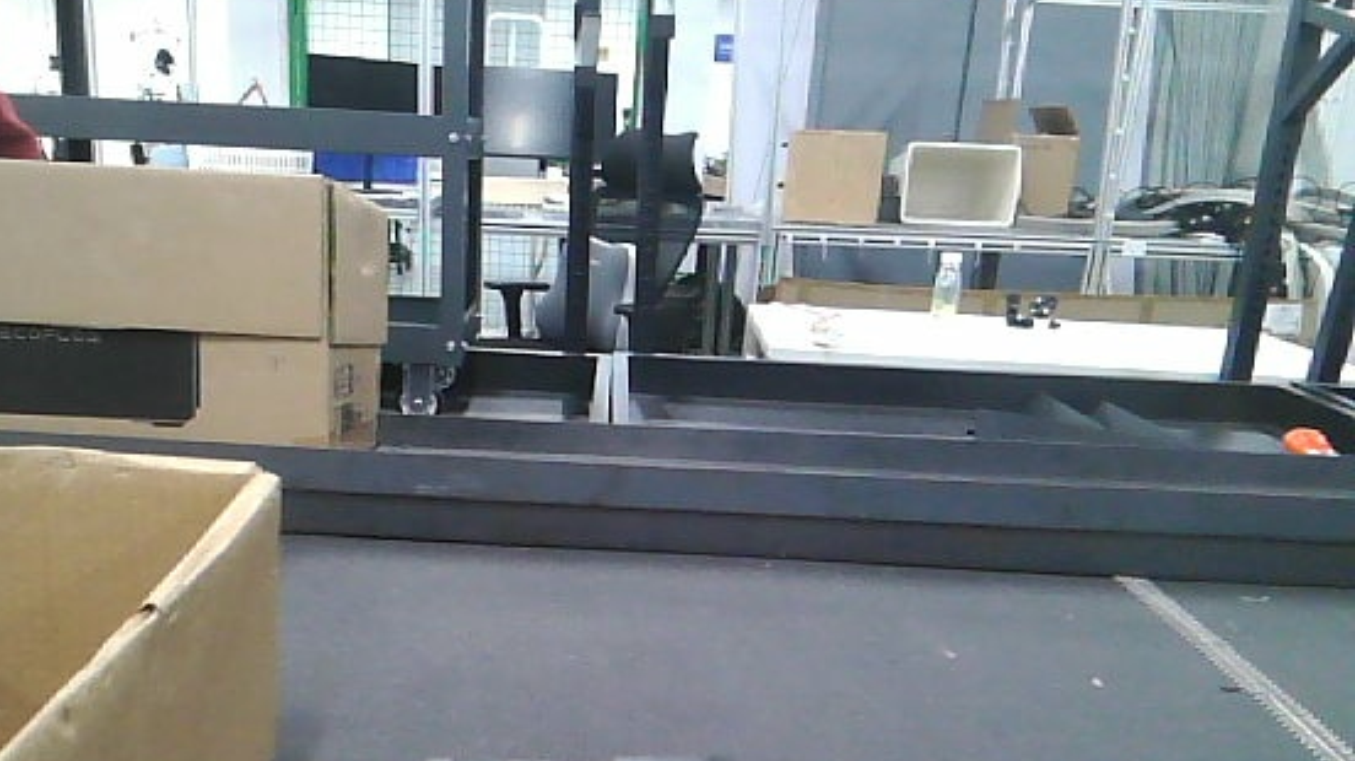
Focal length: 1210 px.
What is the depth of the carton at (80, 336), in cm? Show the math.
True size ≈ 21.3 cm
Edges: (76, 430), (90, 168)
Size in pixels = √((90 - 76)² + (430 - 168)²) = 262 px
Distance from the camera = focal length · true size / size in pixels = 1210 · 21.3 / 262 = 98.4 cm
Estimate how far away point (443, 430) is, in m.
1.279
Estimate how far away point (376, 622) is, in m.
0.875
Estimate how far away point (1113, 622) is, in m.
0.925
